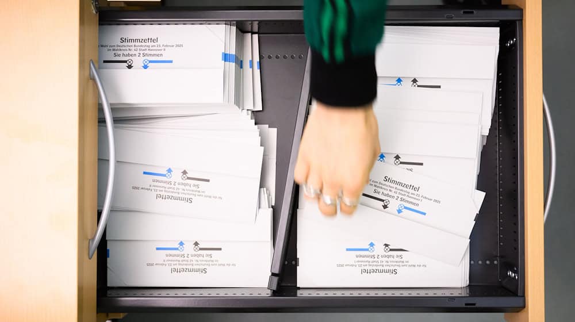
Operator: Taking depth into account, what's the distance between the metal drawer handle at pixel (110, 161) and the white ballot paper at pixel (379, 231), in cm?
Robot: 32.4 cm
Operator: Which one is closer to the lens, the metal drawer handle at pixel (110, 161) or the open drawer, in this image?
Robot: the metal drawer handle
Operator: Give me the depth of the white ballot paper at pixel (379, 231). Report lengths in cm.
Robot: 75.8 cm
